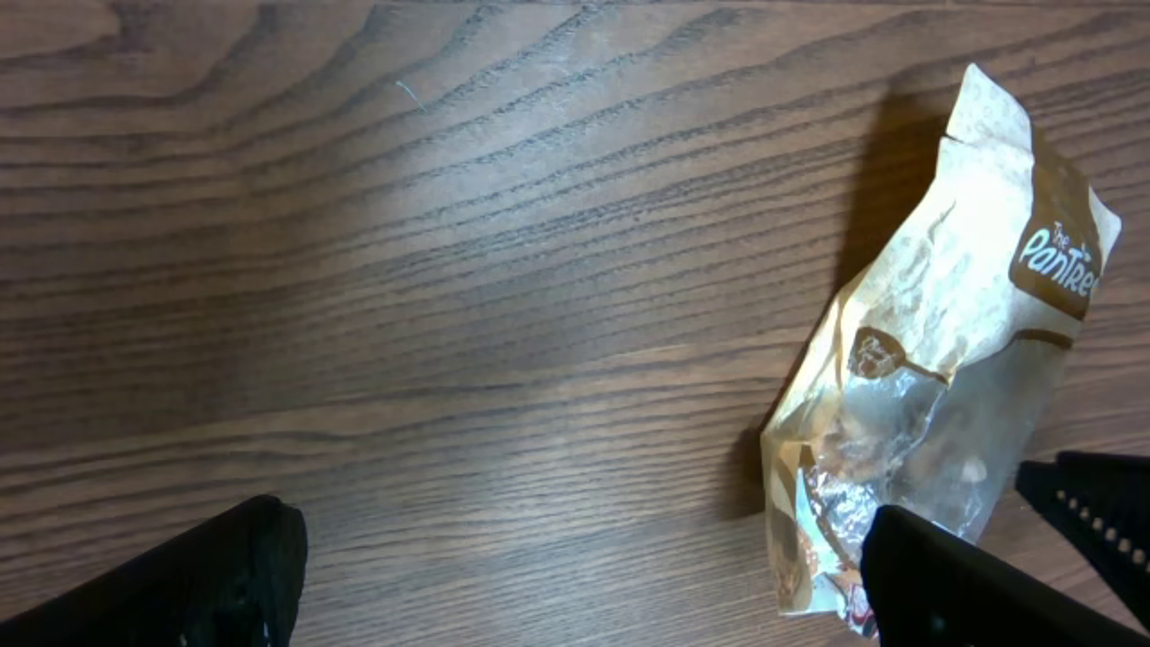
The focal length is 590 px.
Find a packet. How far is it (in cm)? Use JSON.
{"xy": [904, 419], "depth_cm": 22.3}
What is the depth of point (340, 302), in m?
0.187
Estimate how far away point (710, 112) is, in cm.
20.6
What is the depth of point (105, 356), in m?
0.173
